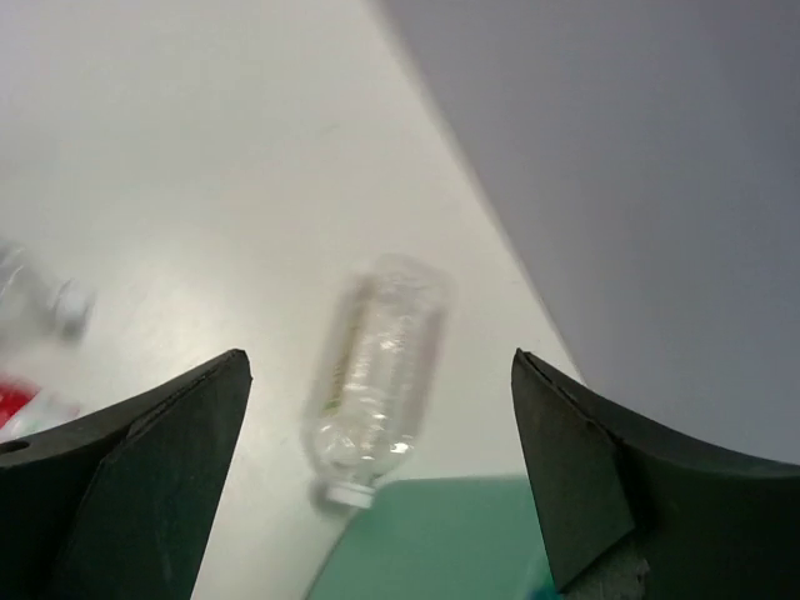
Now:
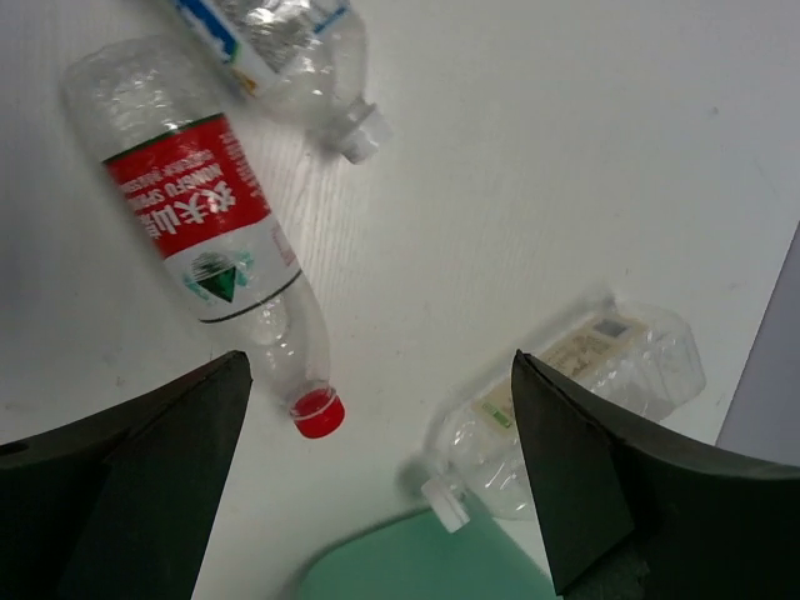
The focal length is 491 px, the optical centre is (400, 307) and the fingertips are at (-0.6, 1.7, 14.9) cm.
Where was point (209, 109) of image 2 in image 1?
out of view
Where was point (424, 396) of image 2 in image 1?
[279, 436]
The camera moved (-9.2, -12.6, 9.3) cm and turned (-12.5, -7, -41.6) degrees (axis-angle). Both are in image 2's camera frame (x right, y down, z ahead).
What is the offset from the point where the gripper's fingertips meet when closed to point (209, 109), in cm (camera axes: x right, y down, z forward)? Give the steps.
In image 1: out of view, so can't triangulate
Depth by eye ≈ 22.8 cm
Right of the camera ≈ -9.0 cm
Down from the camera ≈ -9.3 cm
Offset = (right, down, depth) - fingertips = (-9.0, -9.3, 22.8) - (-0.6, 1.7, 14.9) = (-8.4, -11.0, 7.9) cm
Between the fingers? no
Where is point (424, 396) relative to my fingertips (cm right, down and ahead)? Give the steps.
In image 1: (279, 436)
Lens distortion: small
Without the rotation = (279, 436) rotated by (12.5, 7, 41.6) degrees = (322, 246)
Shift in y = 246 - 396 = -150 px
Pixels from centre = 246 - 307 = -61 px
Depth = (focal length · move down - pixels from centre · move ahead) / shift = (491 · (-12.6) - (-61) · 9.3) / (-150) = (-6186.6 - (-567.3)) / (-150) = -5619.3 / (-150) = 37.5 cm
Right of the camera = (x - centre x) · depth / focal length = (424 - 400) · 37.5 / 491 = 1.8 cm
Down from the camera = (y - centre y) · depth / focal length = (396 - 307) · 37.5 / 491 = 6.8 cm
Offset = (right, down, depth) - fingertips = (1.8, 6.8, 37.5) - (-0.6, 1.7, 14.9) = (2.4, 5.1, 22.6) cm
Between the fingers? no
